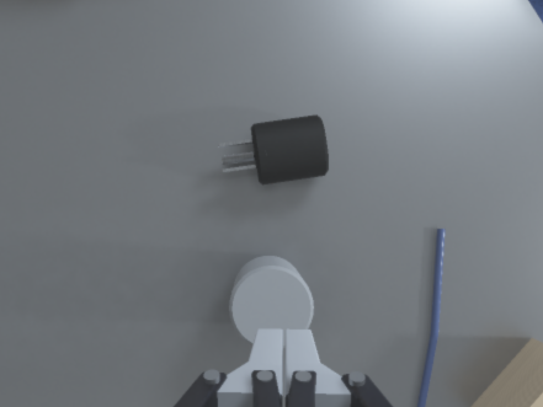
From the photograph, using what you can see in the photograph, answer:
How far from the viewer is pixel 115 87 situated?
0.27m

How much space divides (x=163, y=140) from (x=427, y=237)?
0.496ft

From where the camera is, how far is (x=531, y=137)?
0.28 m

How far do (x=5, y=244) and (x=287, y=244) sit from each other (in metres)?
0.15

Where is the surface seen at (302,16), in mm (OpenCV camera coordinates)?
(16, -100, 273)

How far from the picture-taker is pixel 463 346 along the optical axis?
0.898 feet

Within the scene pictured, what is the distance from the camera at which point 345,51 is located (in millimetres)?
273

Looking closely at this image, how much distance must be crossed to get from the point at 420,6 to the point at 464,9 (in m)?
0.02

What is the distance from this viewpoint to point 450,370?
0.897 feet

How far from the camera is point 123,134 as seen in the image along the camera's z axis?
0.27 m

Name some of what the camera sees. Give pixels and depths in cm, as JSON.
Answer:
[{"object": "cylinder", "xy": [270, 298], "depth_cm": 22.0}, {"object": "charger", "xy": [283, 150], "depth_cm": 24.4}]

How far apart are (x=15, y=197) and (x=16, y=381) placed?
9.8 cm

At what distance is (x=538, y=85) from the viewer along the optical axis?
0.908 ft

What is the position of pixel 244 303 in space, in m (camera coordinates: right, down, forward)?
(-0.012, 0.043, 0.220)

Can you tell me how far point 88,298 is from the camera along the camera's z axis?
267 millimetres
